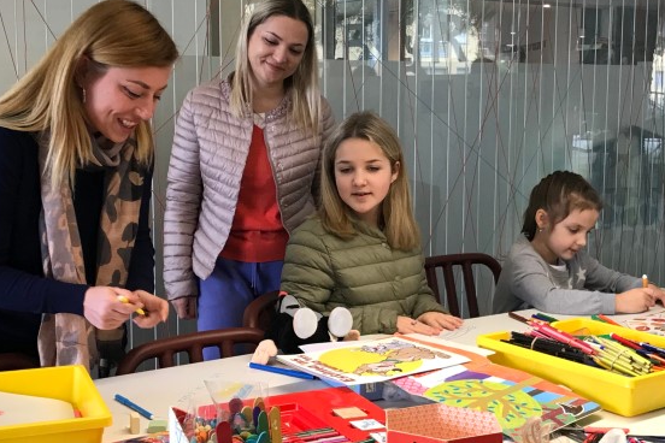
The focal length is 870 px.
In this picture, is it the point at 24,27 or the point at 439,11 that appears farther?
the point at 439,11

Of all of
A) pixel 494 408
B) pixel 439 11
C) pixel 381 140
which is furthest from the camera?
pixel 439 11

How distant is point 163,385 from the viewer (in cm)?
155

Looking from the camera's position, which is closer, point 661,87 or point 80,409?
point 80,409

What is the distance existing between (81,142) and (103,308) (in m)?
0.37

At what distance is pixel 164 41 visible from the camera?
67.0 inches

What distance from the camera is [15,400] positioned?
1313 mm

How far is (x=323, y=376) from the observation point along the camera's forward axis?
1.49m

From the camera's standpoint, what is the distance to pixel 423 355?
63.7 inches

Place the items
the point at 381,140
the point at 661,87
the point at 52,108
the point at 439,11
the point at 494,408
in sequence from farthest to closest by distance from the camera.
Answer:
the point at 661,87, the point at 439,11, the point at 381,140, the point at 52,108, the point at 494,408

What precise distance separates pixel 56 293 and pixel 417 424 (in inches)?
32.0

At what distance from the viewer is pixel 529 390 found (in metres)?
1.43

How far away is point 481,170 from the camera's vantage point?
3557mm

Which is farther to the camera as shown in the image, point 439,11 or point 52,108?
point 439,11

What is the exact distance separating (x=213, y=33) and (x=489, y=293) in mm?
1620

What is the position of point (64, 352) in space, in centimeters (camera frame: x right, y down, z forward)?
(-55, 27, 178)

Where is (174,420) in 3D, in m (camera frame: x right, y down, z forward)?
(-0.18, 0.23, 1.01)

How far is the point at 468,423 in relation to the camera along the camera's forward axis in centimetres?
104

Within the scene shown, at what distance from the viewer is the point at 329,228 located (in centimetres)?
220

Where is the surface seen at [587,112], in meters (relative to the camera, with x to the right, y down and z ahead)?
(1.12, -0.48, 3.83)

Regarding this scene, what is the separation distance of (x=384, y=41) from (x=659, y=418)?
2.09m

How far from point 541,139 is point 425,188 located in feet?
2.11

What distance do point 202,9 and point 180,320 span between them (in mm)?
1018
